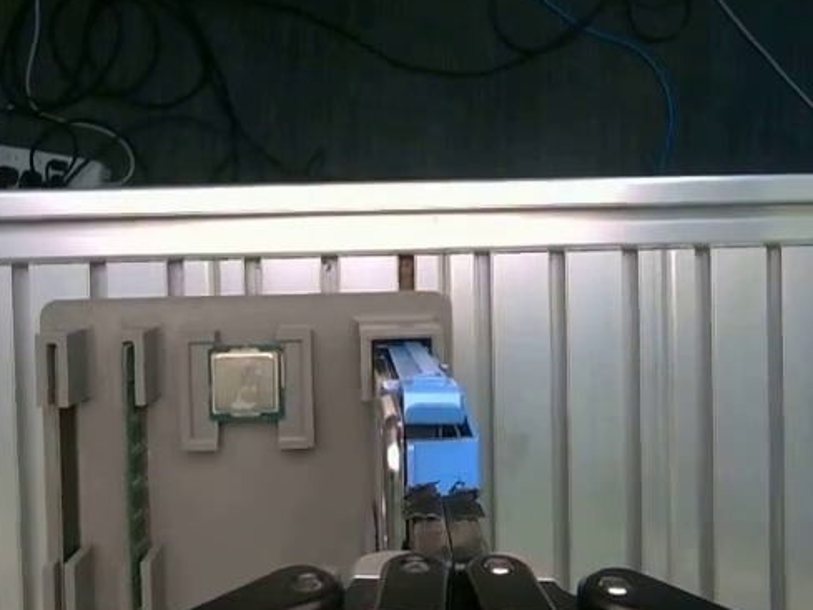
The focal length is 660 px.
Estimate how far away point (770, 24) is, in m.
1.188
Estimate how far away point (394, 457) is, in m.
0.195
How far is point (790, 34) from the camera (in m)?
1.190
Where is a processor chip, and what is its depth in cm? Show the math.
Location: (245, 373)
Edges: (246, 348), (246, 418)
Size in the image = 418 - 348 = 70 px
Physical size ≈ 3.4 cm
Distance from the camera = focal length · physical size / size in the image = 660 · 3.4 / 70 = 32.1 cm
